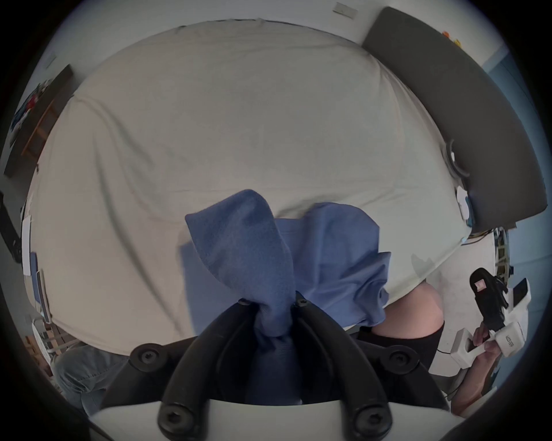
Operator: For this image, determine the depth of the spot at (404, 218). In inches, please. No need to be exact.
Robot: Around 10 inches.
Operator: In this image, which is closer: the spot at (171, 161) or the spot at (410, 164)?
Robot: The spot at (171, 161).
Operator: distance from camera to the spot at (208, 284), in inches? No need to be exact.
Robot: Around 7 inches.
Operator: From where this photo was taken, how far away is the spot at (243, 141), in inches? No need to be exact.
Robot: Around 9 inches.
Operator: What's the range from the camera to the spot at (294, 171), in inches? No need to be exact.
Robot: Around 9 inches.
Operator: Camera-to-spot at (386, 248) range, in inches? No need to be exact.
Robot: Around 9 inches.
